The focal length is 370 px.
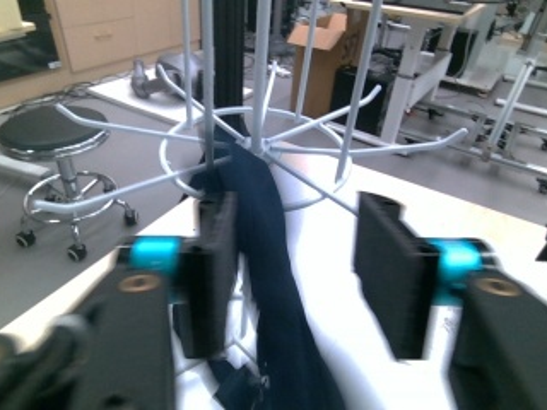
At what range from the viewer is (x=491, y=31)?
3.217 meters

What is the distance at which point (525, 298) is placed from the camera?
66mm

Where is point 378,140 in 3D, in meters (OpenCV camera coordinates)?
(0.569, -0.348, 2.039)

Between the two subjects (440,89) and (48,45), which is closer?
(48,45)

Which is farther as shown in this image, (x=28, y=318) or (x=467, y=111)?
(x=467, y=111)

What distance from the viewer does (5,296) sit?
110.6 cm

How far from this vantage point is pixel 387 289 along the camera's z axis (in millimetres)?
88

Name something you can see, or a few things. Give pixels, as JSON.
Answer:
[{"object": "dark navy cloth", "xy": [269, 257]}]

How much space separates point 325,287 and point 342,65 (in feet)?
6.418

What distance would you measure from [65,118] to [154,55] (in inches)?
80.23

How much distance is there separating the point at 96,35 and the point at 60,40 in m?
0.259

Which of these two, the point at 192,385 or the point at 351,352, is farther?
the point at 351,352

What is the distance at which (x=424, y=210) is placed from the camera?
1.735 feet

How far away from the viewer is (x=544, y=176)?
1761 millimetres

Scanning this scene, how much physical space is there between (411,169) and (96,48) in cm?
223.1

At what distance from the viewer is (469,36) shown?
9.307ft

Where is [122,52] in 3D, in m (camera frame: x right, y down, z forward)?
(-1.125, -1.137, 2.705)

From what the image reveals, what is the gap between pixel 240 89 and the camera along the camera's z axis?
131.4cm
